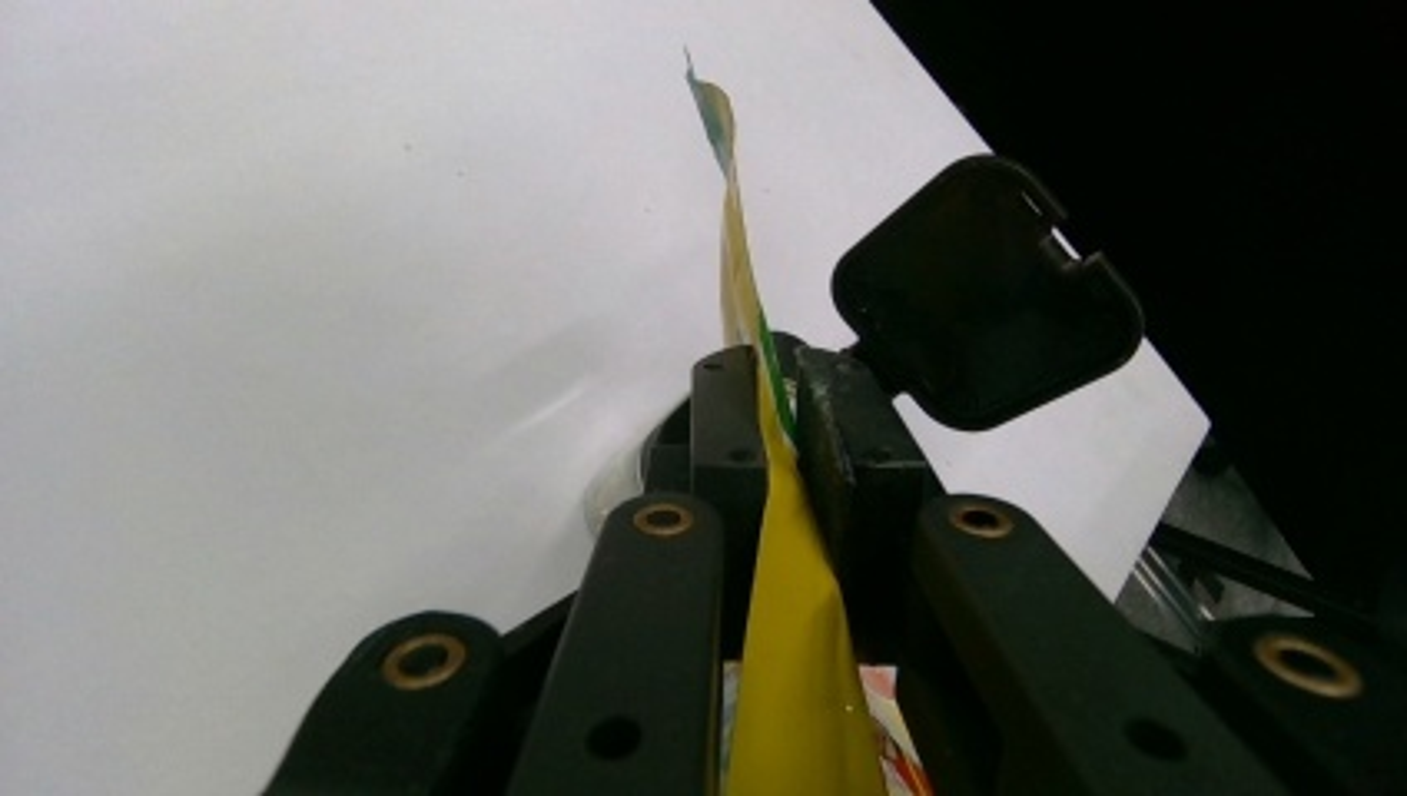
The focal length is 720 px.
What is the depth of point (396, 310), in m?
0.268
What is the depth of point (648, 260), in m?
0.320
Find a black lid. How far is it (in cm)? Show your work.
Position in the image: (993, 320)
Endpoints: (901, 210), (1057, 395)
Apparent size = √((1057 − 901)² + (395 − 210)²) = 242 px
Actual size ≈ 7.0 cm
Depth = focal length × actual size ÷ apparent size = 720 × 7.0 ÷ 242 = 20.8 cm
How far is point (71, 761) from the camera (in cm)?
19.4
